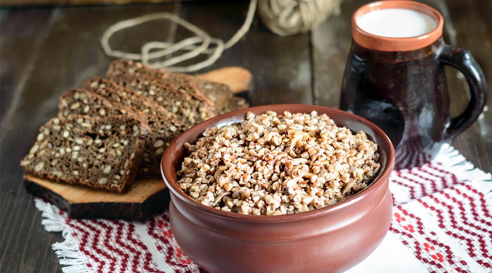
physical length of the buckwheat porridge	153 mm
camera proximity the bread slice stack vs the buckwheat porridge	the buckwheat porridge
the bowl rim at (x=294, y=216) ↔ the buckwheat porridge at (x=278, y=164) distance	58 mm
depth to the bowl rim at (x=294, y=216)	590 mm
the bowl rim at (x=294, y=216) overall length	168 mm
the bread slice stack grip opening	100 mm
